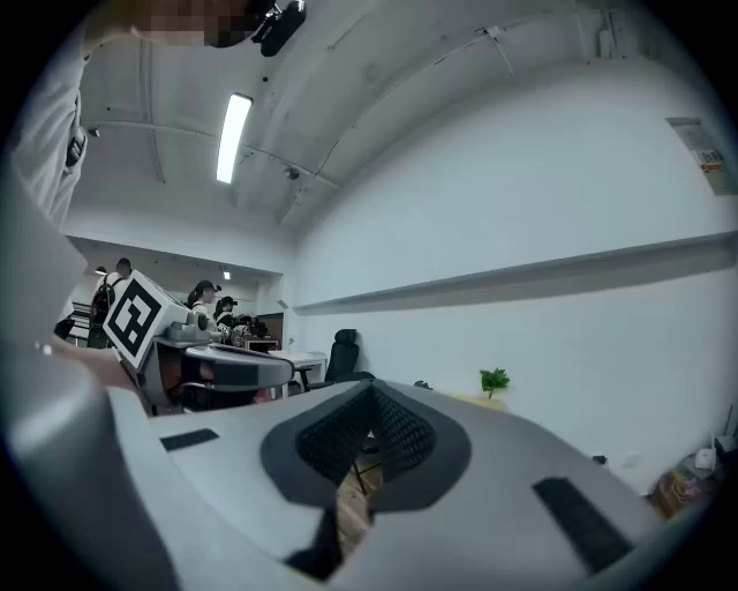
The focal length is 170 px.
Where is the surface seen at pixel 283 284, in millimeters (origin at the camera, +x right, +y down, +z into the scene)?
(-1639, -193, 3056)

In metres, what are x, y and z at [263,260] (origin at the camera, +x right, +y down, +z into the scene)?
(-1.946, -0.628, 2.844)

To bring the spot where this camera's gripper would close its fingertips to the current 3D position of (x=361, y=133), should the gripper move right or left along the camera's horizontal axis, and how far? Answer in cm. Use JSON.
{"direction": "left", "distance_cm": 9.1}

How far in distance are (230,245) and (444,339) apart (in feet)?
11.245

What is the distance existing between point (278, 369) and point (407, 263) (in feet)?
3.997

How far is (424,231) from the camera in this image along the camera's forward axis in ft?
3.890

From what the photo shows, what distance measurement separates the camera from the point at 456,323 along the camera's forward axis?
110.1 centimetres

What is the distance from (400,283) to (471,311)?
529 millimetres

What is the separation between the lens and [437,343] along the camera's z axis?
118.1cm

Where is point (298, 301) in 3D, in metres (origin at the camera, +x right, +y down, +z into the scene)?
(-1.222, 0.118, 2.803)

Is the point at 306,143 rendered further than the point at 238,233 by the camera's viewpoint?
No

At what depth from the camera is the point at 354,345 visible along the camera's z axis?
1.666 meters

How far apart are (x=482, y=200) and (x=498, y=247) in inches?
13.17

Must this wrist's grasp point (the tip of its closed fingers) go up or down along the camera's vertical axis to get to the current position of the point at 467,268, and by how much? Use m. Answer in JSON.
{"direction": "up", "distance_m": 0.207}

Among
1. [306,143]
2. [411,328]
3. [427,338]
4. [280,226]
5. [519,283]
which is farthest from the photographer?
[280,226]

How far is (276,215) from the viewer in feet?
10.010

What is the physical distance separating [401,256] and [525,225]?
0.839m

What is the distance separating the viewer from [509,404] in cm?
76.3

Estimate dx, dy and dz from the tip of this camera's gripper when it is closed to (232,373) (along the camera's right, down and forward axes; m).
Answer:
(-0.104, 0.010, 0.005)

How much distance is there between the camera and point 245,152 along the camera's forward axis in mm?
1575

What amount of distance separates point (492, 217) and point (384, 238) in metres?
0.868

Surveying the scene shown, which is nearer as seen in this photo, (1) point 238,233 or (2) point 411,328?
(2) point 411,328

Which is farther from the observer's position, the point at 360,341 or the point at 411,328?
the point at 360,341

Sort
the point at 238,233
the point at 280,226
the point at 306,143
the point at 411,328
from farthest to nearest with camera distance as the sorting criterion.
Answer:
the point at 280,226, the point at 238,233, the point at 306,143, the point at 411,328

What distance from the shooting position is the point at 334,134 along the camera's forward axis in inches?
62.20

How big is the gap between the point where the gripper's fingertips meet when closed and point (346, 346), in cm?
172.0

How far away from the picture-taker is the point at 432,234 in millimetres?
1134
